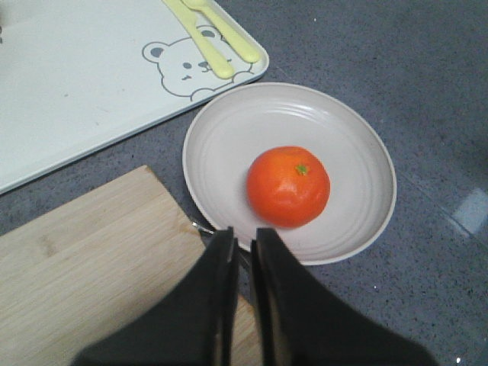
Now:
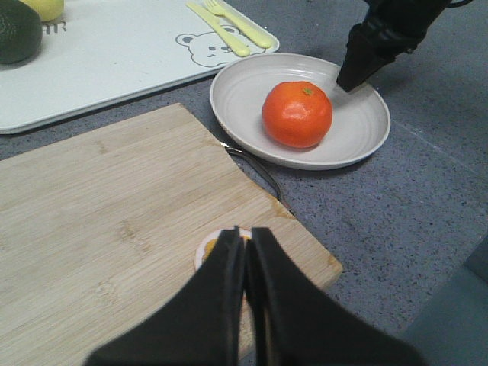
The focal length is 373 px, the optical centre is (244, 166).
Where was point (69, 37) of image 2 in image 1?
[8, 53]
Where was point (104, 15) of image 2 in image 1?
[53, 15]
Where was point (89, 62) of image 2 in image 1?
[34, 96]
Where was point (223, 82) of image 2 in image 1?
[199, 130]
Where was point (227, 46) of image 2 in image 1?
[206, 62]
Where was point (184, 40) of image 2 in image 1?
[152, 52]
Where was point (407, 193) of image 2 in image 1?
[409, 281]
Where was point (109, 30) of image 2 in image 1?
[59, 41]
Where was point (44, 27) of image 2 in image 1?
out of view
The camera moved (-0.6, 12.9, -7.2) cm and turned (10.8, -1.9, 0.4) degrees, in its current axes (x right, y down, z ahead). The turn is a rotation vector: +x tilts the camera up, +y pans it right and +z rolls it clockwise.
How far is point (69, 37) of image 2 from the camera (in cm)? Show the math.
Match in image 1: (8, 53)
Lens distortion: small
Corrected for the turn = (8, 53) rotated by (-10.8, 1.9, -0.4) degrees = (33, 129)
Shift in y = 129 - 37 = 92 px
Pixels from centre = 129 - 166 = -37 px
Depth = (focal length * move down - pixels from centre * move ahead) / shift = (373 * 12.9 - (-37) * (-7.2)) / 92 = (4811.7 - 266.4) / 92 = 4545.3 / 92 = 49.4 cm
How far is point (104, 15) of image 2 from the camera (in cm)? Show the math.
Match in image 1: (53, 15)
Lens distortion: small
Corrected for the turn = (53, 15) rotated by (-10.8, 1.9, -0.4) degrees = (77, 95)
Shift in y = 95 - 15 = 80 px
Pixels from centre = 95 - 166 = -71 px
Depth = (focal length * move down - pixels from centre * move ahead) / shift = (373 * 12.9 - (-71) * (-7.2)) / 80 = (4811.7 - 511.2) / 80 = 4300.5 / 80 = 53.8 cm
